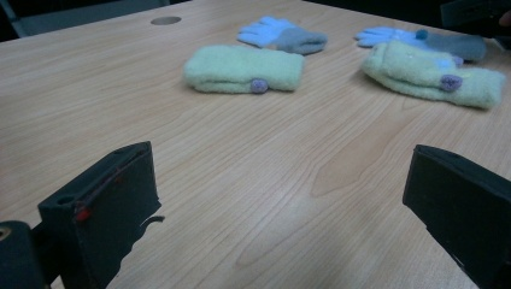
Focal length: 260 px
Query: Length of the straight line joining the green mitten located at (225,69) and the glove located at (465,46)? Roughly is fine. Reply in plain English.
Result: About 26 cm apart.
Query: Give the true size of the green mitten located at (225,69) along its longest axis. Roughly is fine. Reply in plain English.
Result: Roughly 11 cm at its longest.
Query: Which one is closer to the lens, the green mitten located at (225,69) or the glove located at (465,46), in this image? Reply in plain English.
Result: The green mitten sits closer.
